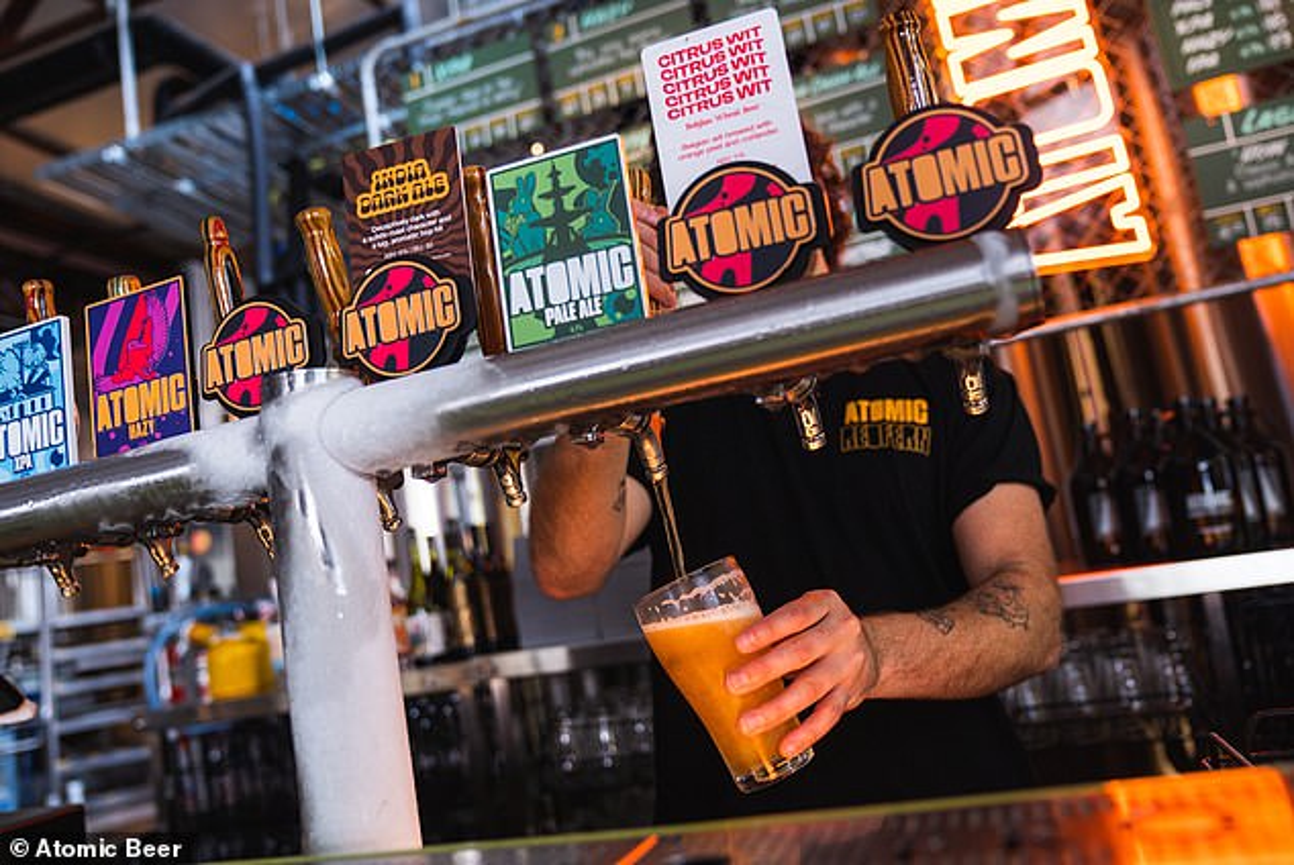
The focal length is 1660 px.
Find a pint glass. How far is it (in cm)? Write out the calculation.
Location: (707, 659)
Endpoints: (680, 578), (764, 786)
Span in pixels = √((764 − 680)² + (786 − 578)²) = 224 px
Actual span ≈ 16.8 cm
Depth = focal length × actual span / span in pixels = 1660 × 16.8 / 224 = 124.5 cm
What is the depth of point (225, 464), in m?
1.077
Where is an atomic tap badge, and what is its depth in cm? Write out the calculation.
Location: (943, 176)
Endpoints: (854, 202), (1035, 149)
Span in pixels = √((1035 − 854)² + (202 − 149)²) = 189 px
Actual span ≈ 11.4 cm
Depth = focal length × actual span / span in pixels = 1660 × 11.4 / 189 = 100.1 cm
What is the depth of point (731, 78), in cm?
105.9
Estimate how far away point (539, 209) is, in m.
1.073
